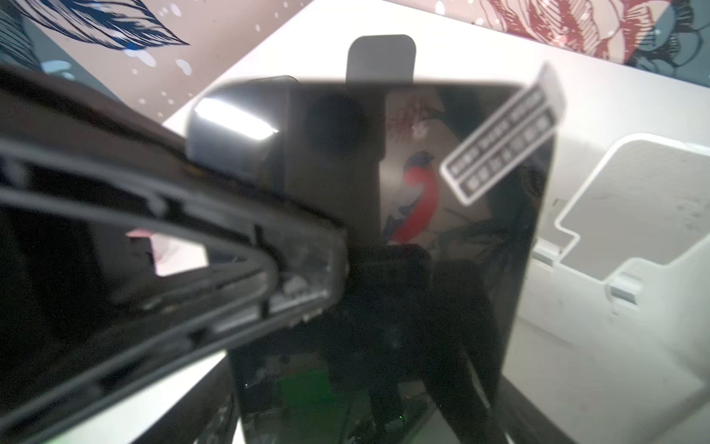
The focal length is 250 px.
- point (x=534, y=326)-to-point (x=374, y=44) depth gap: 36 millimeters
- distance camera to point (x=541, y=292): 218 millimeters
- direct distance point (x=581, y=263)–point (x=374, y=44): 249 millimeters
